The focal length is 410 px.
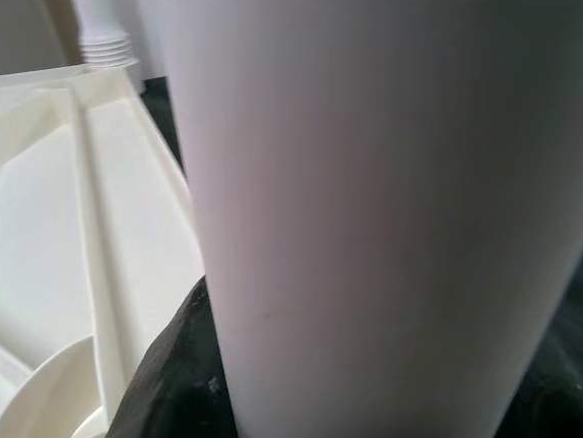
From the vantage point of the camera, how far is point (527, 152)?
4.5cm

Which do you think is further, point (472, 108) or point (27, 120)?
point (27, 120)

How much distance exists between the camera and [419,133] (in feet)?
0.143

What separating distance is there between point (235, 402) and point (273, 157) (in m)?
0.037

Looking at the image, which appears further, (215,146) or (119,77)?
(119,77)

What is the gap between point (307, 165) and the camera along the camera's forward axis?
0.047 metres

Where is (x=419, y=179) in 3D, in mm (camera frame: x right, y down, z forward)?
(14, -4, 46)

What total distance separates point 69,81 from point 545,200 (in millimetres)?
369

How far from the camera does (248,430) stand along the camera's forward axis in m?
0.061

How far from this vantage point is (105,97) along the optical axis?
327mm

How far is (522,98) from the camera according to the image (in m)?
0.042

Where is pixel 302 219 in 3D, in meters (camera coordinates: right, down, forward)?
(0.001, 0.000, 0.050)

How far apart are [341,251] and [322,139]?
14 mm

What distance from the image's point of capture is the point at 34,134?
289 mm

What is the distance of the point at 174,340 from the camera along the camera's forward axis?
0.063 meters

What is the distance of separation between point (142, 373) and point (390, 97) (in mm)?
52

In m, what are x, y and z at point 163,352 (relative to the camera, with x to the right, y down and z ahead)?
(-0.019, 0.020, 0.062)

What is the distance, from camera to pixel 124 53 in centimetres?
34.8

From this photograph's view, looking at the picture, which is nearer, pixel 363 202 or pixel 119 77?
pixel 363 202
